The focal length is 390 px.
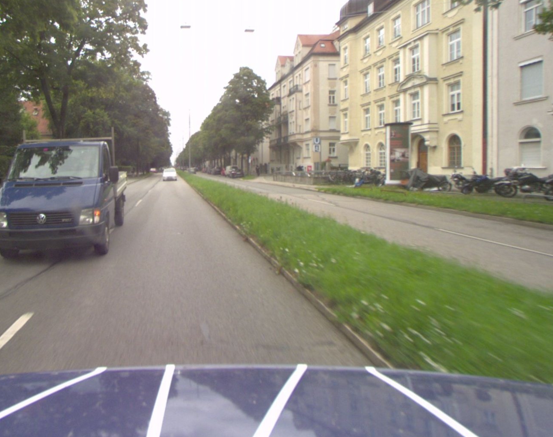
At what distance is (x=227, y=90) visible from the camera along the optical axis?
6899 centimetres

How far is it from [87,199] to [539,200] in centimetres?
1965

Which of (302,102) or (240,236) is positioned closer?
(240,236)

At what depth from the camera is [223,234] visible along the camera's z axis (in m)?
9.42

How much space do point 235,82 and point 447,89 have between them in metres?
43.8

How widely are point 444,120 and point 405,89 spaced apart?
4.44 meters

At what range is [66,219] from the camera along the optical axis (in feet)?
18.3

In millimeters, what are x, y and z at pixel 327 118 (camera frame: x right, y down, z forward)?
(6191, -13820, 56098)

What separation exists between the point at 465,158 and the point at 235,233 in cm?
2470

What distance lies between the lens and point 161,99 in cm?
7104

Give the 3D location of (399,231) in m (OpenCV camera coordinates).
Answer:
(2.90, 0.25, 11.36)

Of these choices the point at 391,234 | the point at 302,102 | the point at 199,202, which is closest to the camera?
the point at 391,234

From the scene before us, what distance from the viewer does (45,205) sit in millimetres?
5583

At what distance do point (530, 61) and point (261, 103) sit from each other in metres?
41.4

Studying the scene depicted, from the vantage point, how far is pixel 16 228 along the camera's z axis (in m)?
5.39

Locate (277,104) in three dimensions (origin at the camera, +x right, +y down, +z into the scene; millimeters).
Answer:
(-521, -20251, 69994)

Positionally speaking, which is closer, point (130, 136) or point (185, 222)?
point (185, 222)

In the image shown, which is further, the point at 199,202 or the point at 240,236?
the point at 199,202

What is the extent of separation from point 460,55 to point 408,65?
442 cm

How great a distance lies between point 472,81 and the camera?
2880 centimetres

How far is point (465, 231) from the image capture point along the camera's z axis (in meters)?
11.8

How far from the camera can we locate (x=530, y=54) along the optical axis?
81.5ft

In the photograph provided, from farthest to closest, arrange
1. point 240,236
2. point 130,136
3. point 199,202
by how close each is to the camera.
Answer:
point 130,136, point 199,202, point 240,236
